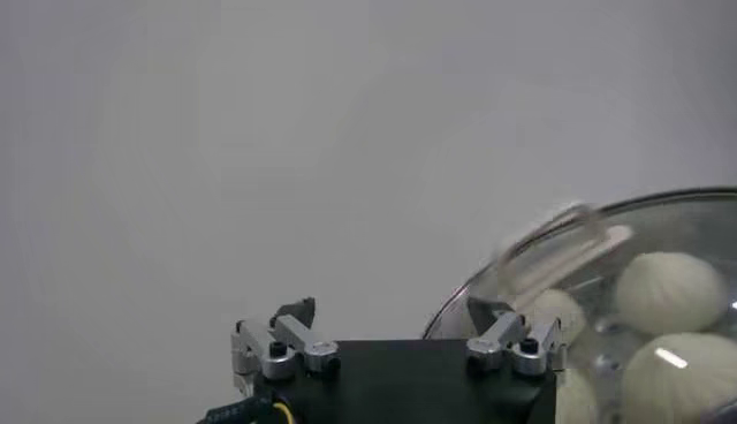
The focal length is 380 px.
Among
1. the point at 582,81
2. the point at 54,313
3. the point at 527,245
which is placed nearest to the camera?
the point at 527,245

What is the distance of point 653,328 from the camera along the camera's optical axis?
308 millimetres

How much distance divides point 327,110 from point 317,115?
0.060 ft

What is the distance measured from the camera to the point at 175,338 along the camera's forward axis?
53.7 cm

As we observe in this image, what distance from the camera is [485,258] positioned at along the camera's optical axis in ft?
2.02

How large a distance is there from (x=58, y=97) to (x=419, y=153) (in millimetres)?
522

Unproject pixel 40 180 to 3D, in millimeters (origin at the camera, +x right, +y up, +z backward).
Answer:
(-454, 48, -513)

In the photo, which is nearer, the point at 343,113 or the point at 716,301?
the point at 716,301

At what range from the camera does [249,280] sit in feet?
1.82

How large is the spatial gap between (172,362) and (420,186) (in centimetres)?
44.9

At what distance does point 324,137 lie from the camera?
1.893ft

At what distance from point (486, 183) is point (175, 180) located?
477 millimetres

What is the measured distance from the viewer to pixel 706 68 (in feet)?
2.28

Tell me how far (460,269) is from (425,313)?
0.299ft

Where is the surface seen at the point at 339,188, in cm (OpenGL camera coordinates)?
(-5.0, 4.1, -57.9)

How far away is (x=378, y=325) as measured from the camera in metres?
0.59

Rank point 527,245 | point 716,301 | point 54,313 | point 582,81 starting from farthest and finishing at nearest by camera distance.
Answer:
point 582,81, point 54,313, point 527,245, point 716,301

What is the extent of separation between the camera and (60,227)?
515mm

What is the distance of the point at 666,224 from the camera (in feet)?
1.11

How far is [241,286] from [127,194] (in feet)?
0.67

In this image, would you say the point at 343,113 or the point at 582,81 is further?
the point at 582,81

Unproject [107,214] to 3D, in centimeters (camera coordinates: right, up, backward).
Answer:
(-37.1, 0.1, -52.5)

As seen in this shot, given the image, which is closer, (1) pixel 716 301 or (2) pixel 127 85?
(1) pixel 716 301
